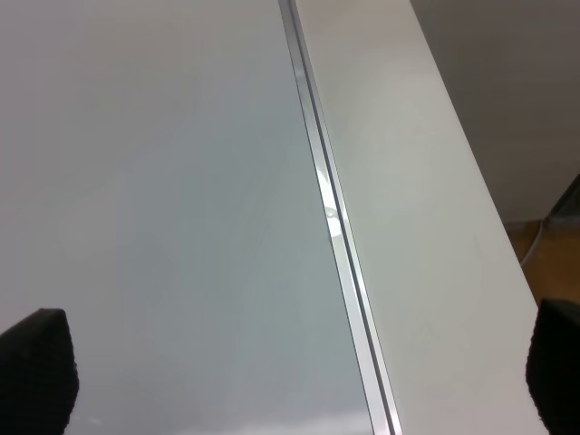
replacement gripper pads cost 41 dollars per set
Compute the depth of the spot at column 408, row 181 in camera coordinates.
Answer: 0.475 meters
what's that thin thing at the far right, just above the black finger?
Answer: it looks like a thin pale cord or cable against a brown background.
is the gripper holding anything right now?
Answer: no, the gripper's fingers are apart with nothing between them but the pale surface in view.
So is the surface at column 301, row 399 further from the camera than 0.25 meters, would you say? Answer yes or no.
Answer: yes
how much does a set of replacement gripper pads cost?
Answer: a set of replacement gripper pads costs 41 dollars.
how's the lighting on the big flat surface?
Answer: soft and a bit dim, with faint glare
What depth does the camera see the surface at column 468, row 199 at?
Answer: 0.467 meters
